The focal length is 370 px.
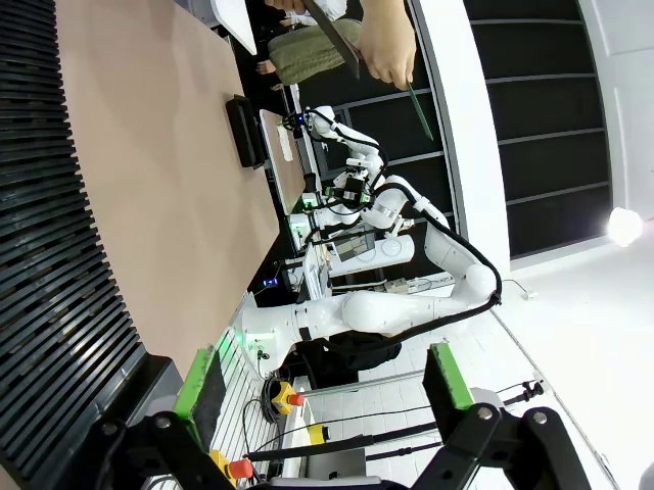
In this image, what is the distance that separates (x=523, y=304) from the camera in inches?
163.44

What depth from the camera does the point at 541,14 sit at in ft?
12.67

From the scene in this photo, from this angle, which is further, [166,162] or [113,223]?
[166,162]

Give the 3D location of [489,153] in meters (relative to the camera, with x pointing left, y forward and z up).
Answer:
(-2.157, 4.446, 1.279)

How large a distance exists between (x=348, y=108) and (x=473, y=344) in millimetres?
3286

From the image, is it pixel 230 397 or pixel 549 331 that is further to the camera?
pixel 549 331

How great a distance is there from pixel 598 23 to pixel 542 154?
7.773 feet

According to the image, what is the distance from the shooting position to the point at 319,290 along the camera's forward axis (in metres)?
2.41

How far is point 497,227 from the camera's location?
4743 millimetres

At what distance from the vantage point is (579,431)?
2165 millimetres

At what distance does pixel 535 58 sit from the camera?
13.450 ft

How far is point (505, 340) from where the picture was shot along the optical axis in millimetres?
3662

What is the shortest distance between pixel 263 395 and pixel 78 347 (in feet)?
2.86

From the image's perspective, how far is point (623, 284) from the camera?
12.284 ft

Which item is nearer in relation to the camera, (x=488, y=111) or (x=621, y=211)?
(x=621, y=211)

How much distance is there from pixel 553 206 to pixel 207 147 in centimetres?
552.5

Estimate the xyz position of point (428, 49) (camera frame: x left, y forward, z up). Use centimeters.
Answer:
(-130.8, 413.0, 257.1)

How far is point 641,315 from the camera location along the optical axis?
10.061 feet

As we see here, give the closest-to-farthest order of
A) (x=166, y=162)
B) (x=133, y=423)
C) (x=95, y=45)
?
(x=133, y=423), (x=95, y=45), (x=166, y=162)

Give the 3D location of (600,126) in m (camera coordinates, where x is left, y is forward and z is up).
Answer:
(-4.230, 4.369, 1.924)

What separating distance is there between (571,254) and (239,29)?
5.68 meters

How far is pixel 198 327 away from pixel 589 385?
11.454 feet

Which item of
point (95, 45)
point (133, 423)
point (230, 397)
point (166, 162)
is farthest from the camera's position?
point (230, 397)
